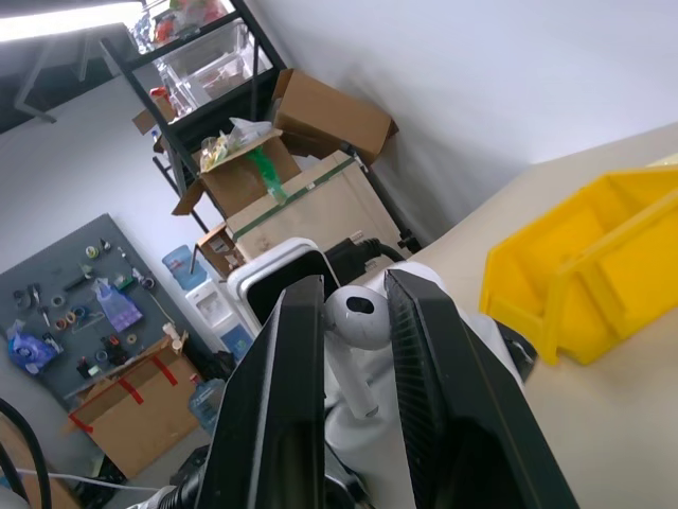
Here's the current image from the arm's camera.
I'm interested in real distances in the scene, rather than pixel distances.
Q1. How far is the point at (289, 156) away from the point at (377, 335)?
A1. 103.6 cm.

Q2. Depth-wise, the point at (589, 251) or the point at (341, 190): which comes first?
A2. The point at (589, 251).

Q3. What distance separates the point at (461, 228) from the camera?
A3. 78.6 cm.

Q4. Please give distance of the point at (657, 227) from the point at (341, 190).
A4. 86.3 cm.

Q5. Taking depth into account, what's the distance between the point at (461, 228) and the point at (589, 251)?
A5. 52.3 cm.

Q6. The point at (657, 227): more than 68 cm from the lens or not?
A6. No.

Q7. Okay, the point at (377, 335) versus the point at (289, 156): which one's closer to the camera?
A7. The point at (377, 335).

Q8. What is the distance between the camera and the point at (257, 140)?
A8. 103.8 cm.

